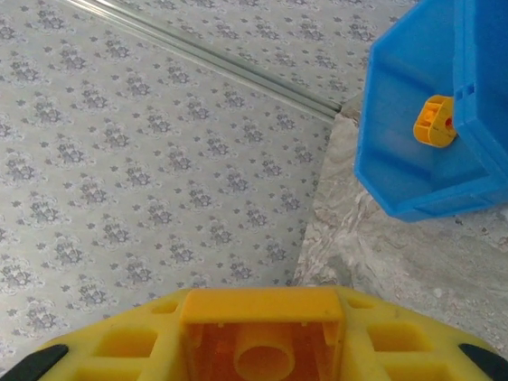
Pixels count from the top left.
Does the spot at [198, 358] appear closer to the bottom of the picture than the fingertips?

Yes.

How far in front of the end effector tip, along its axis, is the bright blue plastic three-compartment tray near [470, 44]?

Around 26 centimetres to go.

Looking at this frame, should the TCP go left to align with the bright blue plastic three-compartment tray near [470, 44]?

no

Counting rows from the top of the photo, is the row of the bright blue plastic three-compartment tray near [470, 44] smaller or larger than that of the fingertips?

The row number is smaller for the bright blue plastic three-compartment tray near [470, 44].

